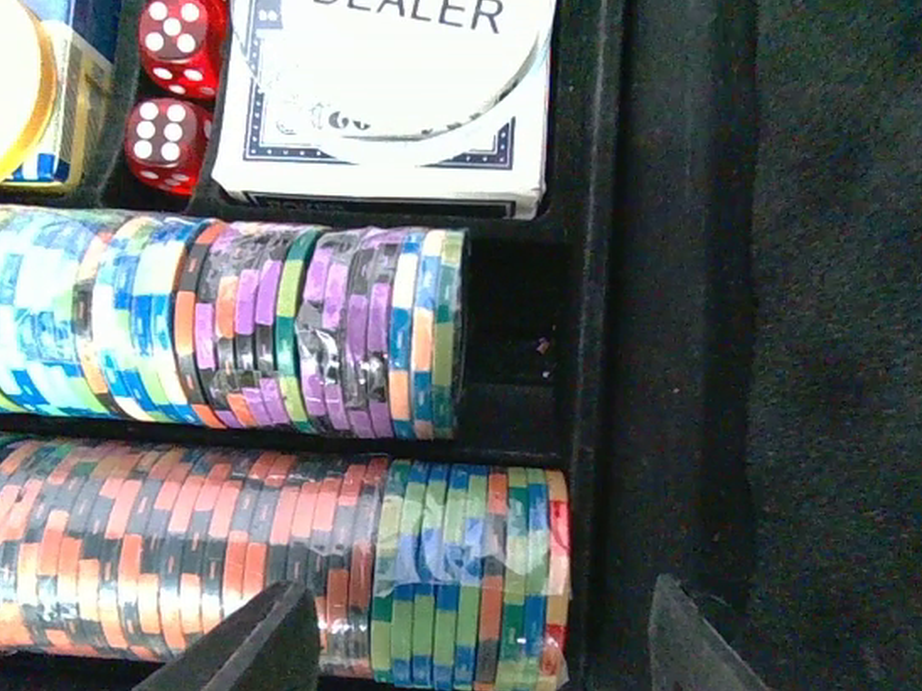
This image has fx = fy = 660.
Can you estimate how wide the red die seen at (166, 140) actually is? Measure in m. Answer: Best guess: 0.017 m.
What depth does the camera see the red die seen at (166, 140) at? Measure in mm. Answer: The depth is 137 mm.
